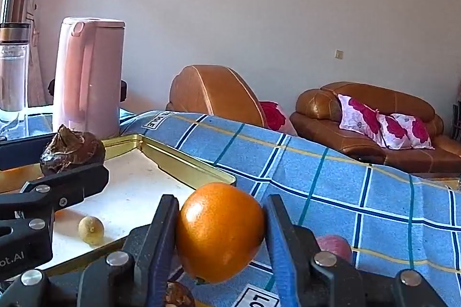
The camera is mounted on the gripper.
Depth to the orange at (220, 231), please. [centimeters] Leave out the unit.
9.7

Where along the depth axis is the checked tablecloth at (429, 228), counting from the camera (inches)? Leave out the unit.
12.1

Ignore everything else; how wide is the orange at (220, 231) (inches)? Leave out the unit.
1.3

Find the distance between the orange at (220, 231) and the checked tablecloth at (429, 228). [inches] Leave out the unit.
14.7

